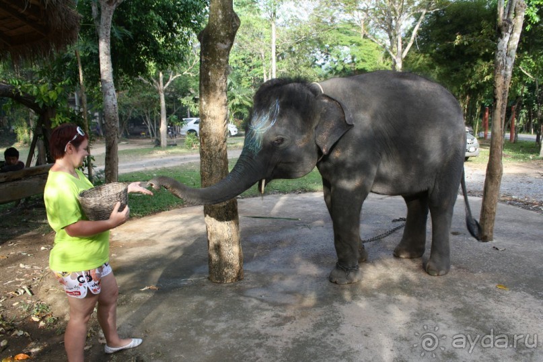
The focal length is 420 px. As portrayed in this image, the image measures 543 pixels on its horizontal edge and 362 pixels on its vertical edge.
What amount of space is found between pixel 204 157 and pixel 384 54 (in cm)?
2632

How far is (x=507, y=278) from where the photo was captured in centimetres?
442

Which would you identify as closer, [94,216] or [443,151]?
[94,216]

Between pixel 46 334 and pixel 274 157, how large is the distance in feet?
8.28

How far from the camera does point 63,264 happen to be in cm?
264

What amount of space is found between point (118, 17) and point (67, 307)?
7.78m

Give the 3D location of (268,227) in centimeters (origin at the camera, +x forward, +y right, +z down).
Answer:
(661, -4, 74)

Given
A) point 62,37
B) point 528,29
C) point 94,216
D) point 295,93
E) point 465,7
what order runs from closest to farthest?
point 94,216, point 295,93, point 62,37, point 528,29, point 465,7

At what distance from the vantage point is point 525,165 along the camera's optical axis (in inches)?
580

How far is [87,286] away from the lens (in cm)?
271

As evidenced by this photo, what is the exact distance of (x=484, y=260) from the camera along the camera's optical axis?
5004 millimetres

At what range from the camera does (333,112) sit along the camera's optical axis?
13.9ft

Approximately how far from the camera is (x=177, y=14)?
10.5 metres

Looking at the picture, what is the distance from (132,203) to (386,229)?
4988 millimetres

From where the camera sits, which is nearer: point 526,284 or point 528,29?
point 526,284

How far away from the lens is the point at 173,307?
3811 millimetres

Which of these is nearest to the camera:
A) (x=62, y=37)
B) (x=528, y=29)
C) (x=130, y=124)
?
(x=62, y=37)

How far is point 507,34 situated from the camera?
18.5 ft

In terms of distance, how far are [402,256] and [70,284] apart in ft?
12.6

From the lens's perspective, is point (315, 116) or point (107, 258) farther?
point (315, 116)

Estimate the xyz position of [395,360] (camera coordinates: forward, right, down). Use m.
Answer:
(2.96, 0.87, 1.27)

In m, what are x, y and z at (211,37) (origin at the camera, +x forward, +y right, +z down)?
(4.16, -0.59, -1.43)

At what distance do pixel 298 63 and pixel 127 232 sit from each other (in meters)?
24.8
